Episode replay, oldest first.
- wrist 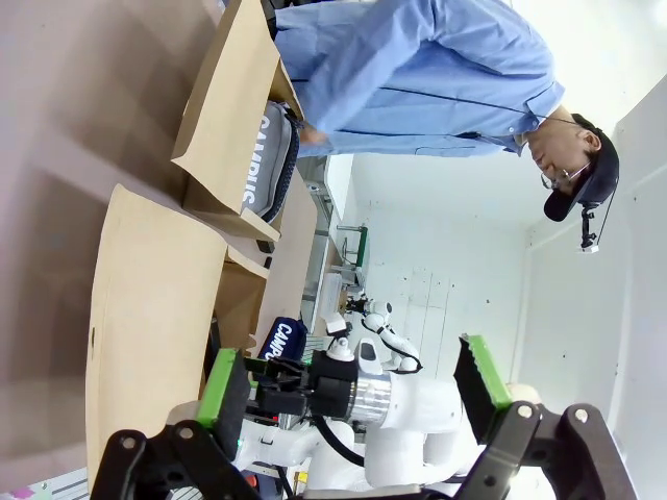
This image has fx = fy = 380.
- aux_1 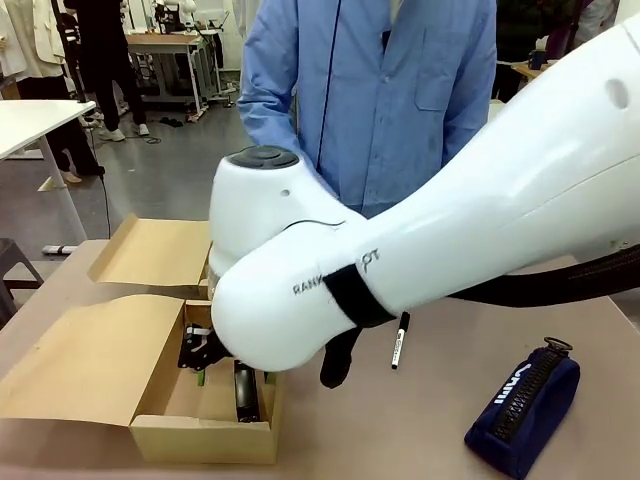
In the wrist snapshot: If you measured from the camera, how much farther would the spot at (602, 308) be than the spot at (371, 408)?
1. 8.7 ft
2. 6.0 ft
2. 6.0 ft
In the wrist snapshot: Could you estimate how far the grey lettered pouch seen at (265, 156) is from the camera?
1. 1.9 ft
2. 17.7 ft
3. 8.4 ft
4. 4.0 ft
1. 1.9 ft
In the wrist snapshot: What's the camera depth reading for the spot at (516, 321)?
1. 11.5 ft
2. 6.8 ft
1. 11.5 ft
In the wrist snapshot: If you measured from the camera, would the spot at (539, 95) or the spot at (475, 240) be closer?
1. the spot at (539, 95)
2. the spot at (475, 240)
1. the spot at (539, 95)
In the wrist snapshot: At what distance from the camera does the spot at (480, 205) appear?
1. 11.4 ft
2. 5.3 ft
1. 11.4 ft
